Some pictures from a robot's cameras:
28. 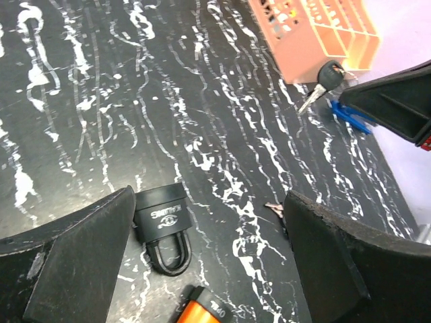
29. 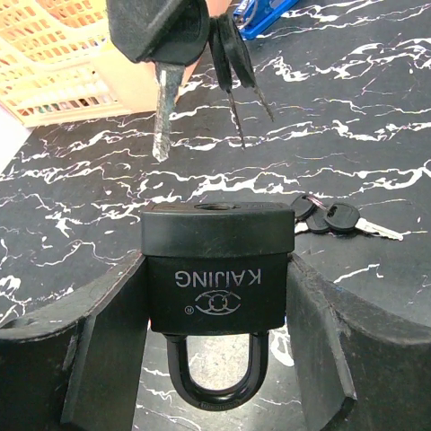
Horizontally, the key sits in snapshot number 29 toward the right.
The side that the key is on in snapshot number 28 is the right.
